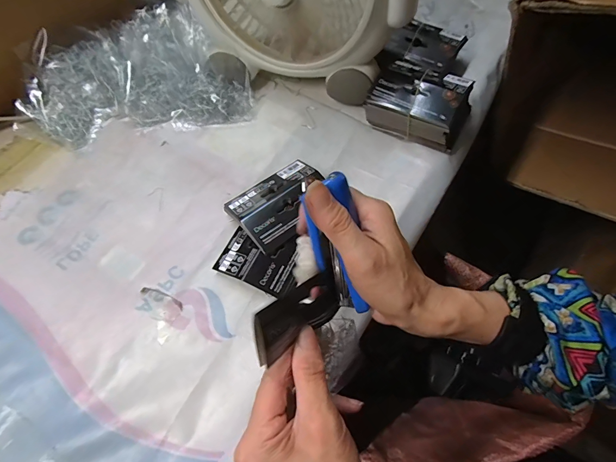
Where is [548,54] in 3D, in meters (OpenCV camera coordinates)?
(0.459, -0.337, 0.632)

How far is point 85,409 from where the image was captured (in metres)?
0.319

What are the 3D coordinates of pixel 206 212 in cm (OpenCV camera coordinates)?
(-10.8, -2.0, 39.1)

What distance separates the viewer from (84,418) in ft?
1.036

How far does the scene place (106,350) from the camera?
13.41 inches

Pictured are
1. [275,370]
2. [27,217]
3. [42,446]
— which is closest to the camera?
[275,370]

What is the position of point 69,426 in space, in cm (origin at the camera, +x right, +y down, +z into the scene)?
(-20.1, 16.6, 31.4)

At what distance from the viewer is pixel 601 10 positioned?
0.345 meters

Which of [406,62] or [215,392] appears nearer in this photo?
[215,392]

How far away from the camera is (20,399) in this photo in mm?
327

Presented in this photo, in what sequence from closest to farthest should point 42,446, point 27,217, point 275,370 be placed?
point 275,370 < point 42,446 < point 27,217

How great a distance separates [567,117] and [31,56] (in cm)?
90.0

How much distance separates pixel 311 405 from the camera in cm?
21.0

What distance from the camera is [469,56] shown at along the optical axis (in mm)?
462

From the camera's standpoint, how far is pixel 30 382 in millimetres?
331

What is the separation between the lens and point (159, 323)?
1.129 ft

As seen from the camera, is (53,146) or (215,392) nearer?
(215,392)

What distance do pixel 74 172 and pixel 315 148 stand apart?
274mm

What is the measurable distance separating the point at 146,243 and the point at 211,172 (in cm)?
10.4

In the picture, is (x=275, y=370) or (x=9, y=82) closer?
(x=275, y=370)

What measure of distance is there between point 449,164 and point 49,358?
450 mm

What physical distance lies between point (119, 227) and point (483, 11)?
0.568 metres

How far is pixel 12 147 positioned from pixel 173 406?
0.357 metres
